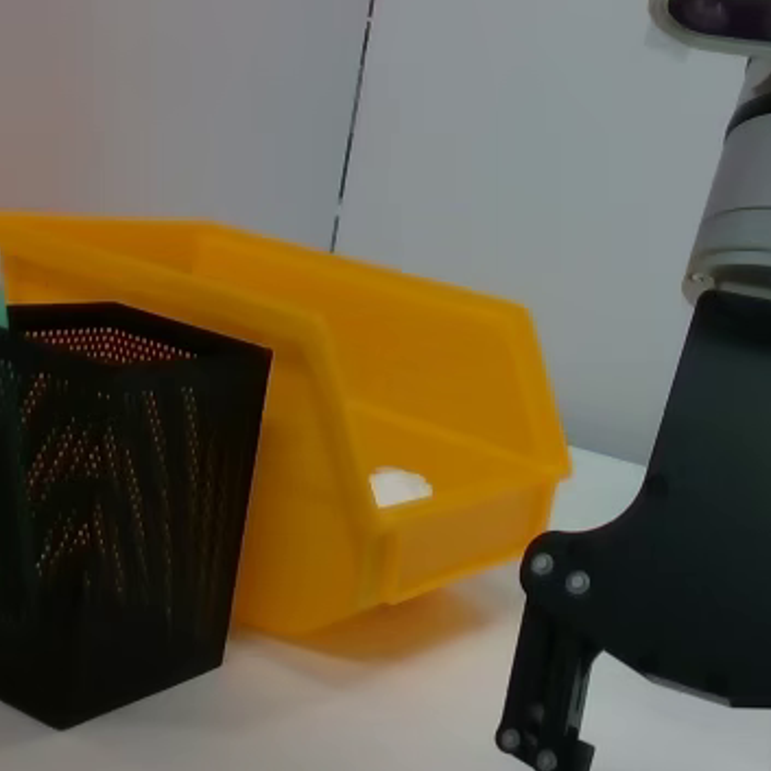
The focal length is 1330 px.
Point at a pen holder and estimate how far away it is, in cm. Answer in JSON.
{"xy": [90, 453], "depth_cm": 37.0}
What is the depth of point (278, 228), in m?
0.825
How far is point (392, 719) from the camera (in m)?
0.428
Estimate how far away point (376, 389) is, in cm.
57.3
